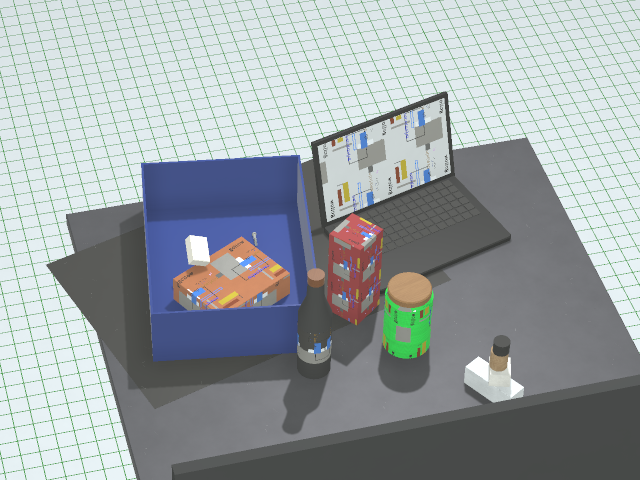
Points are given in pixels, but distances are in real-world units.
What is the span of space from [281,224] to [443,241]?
31.1 cm

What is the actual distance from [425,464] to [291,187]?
1.036 meters

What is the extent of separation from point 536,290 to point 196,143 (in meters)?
1.734

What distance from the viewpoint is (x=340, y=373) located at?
3.841 m

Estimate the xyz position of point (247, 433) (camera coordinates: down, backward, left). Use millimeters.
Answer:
(335, -3734, 125)

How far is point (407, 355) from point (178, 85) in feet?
6.646

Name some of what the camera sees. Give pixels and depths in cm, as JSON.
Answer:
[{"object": "bottle", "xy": [314, 329], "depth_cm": 374.3}, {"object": "box", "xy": [232, 280], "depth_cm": 392.6}]

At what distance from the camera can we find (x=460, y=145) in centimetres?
555.9

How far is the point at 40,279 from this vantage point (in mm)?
5172

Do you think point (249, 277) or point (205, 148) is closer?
point (249, 277)

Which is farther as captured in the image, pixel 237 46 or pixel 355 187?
pixel 237 46

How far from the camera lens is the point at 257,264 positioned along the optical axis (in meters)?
3.958

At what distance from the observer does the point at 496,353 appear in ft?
12.231

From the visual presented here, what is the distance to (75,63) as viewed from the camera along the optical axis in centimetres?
577.1

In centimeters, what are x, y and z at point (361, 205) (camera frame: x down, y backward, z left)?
(-6.6, -412.3, -7.9)

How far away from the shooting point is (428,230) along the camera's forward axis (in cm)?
409.8

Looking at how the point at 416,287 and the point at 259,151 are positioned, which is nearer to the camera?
the point at 416,287

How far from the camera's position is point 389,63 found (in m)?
5.797
